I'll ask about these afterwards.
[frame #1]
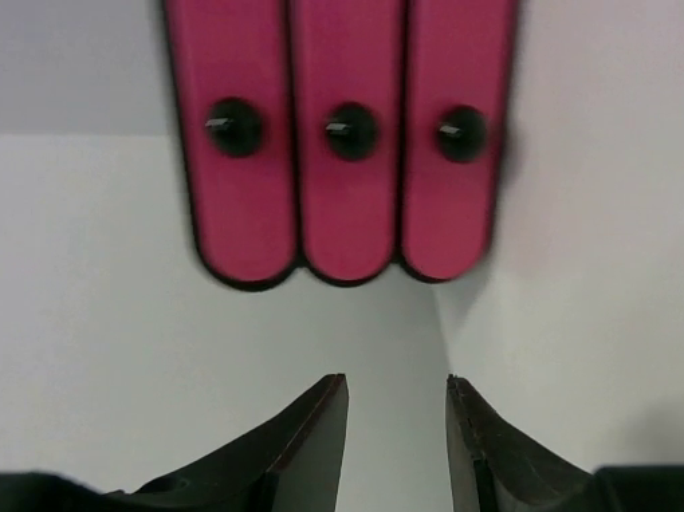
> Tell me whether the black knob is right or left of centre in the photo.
left
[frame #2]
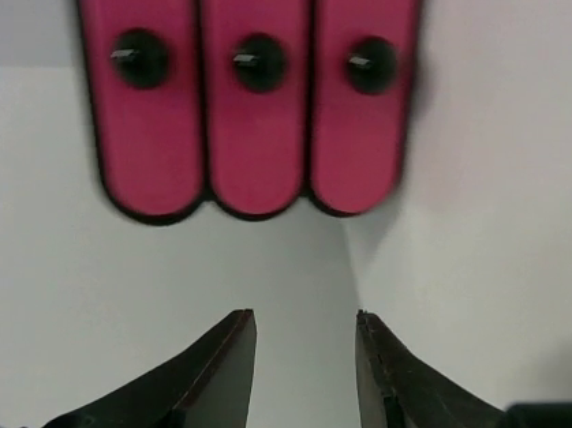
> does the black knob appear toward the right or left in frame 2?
left
